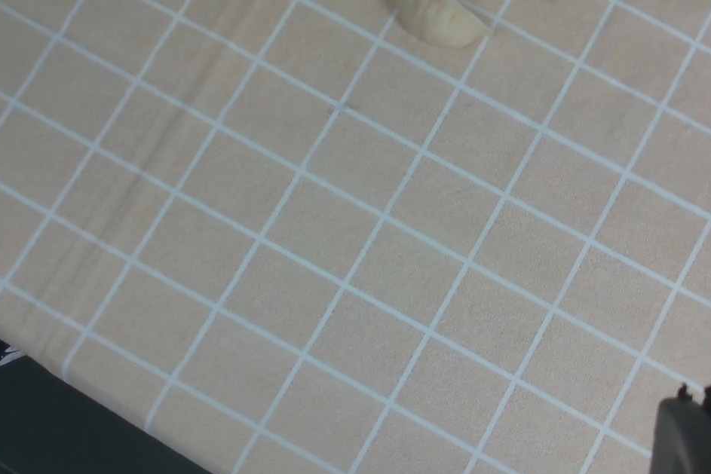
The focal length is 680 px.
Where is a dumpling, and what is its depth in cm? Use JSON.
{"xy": [435, 31], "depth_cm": 36.1}
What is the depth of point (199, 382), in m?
0.34
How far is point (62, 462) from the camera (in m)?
0.56
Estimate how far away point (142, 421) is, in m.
0.34
